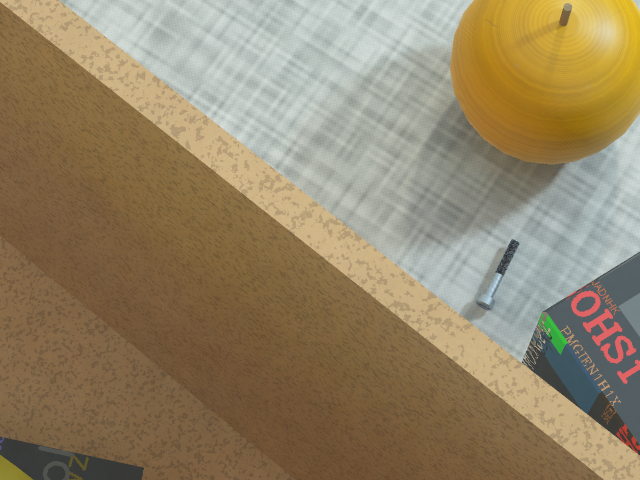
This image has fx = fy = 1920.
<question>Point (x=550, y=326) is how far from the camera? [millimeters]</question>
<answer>511 mm</answer>
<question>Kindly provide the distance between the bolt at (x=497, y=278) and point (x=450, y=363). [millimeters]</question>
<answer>232 mm</answer>
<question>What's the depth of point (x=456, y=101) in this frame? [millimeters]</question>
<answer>609 mm</answer>
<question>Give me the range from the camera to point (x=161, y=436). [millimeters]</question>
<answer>569 mm</answer>
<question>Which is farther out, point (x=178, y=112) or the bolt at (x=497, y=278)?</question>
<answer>the bolt at (x=497, y=278)</answer>
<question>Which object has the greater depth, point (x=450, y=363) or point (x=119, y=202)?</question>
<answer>point (x=119, y=202)</answer>
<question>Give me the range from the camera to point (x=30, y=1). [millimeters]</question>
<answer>376 mm</answer>
